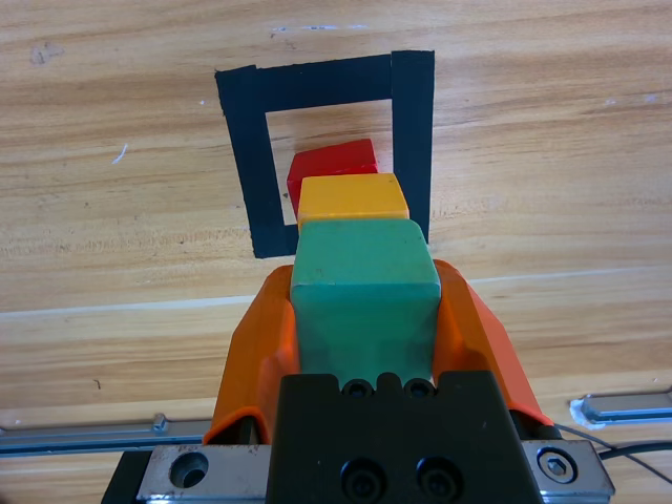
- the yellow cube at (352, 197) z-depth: 15.0cm.
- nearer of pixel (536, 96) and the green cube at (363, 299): The green cube at (363, 299).
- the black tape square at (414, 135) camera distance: 20.8cm.
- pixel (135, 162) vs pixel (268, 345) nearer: Pixel (268, 345).
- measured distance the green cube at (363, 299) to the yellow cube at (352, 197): 4.9cm.
